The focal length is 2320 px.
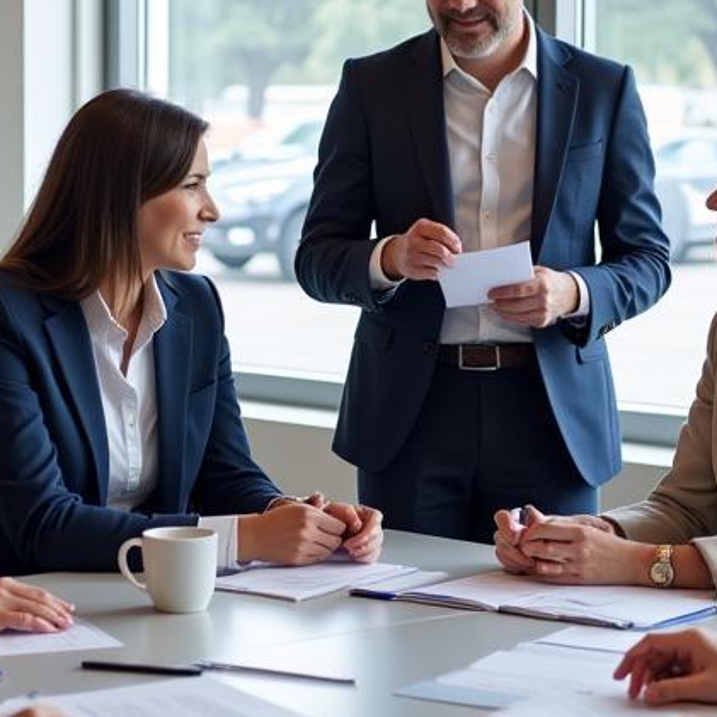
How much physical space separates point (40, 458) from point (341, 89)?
1.28 metres

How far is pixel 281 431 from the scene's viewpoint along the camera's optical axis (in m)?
5.84

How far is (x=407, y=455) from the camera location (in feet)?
12.8

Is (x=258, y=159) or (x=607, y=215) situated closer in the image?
(x=607, y=215)

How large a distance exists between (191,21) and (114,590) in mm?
3672

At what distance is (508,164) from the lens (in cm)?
399

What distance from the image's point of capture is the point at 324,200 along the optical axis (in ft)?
13.3

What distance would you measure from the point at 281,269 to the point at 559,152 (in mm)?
2189

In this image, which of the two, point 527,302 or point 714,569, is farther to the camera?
point 527,302

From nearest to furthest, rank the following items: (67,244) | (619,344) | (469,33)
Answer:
(67,244)
(469,33)
(619,344)

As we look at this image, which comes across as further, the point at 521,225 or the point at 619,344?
the point at 619,344

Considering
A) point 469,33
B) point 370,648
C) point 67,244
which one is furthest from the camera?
point 469,33

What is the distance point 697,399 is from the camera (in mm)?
3127

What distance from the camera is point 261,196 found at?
6069 millimetres

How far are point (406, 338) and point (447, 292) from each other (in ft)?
0.98

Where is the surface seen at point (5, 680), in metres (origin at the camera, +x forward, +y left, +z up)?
(2.34, 0.35, -0.32)

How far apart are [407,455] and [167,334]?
826mm

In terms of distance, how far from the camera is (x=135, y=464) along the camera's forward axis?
3.18m

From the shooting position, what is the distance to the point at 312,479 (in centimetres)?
578

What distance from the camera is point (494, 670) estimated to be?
7.77ft

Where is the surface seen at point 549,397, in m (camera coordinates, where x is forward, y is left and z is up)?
(3.82, -0.31, -0.06)

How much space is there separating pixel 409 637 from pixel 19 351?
30.2 inches

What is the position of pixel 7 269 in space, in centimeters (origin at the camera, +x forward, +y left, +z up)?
(312, 47, 12)
